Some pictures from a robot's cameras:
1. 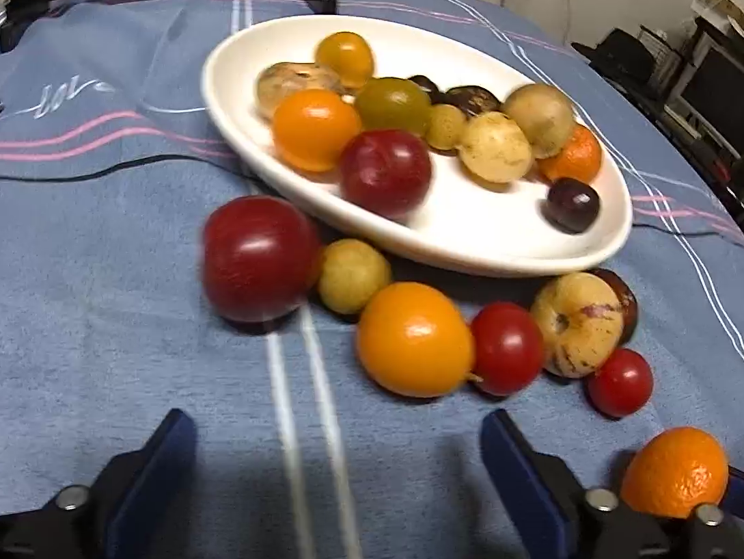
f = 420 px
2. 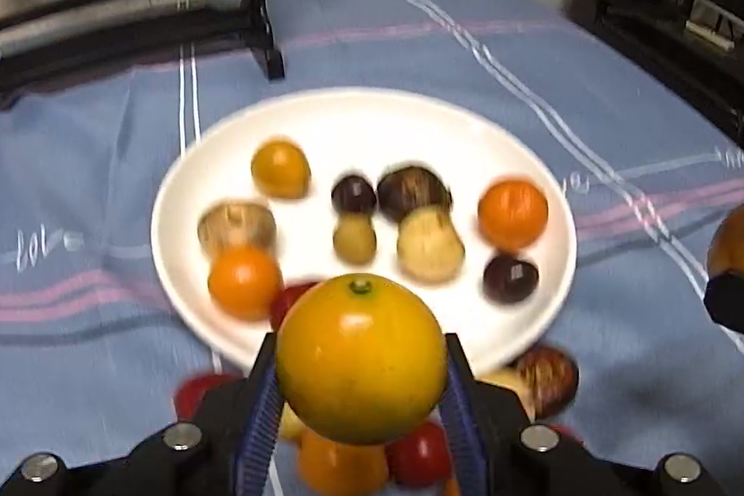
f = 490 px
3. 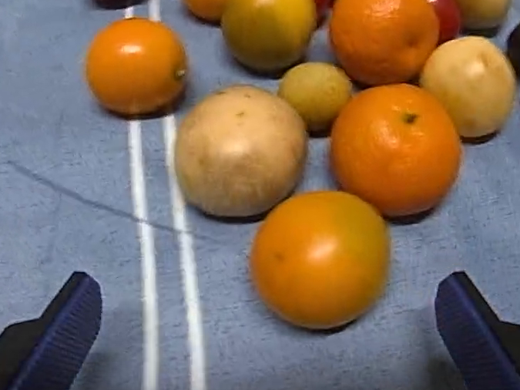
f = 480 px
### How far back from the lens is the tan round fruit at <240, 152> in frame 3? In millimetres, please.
About 139mm

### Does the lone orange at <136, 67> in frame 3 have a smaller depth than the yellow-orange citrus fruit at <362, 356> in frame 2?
No

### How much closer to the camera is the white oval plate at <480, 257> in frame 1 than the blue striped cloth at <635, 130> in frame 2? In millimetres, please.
273mm

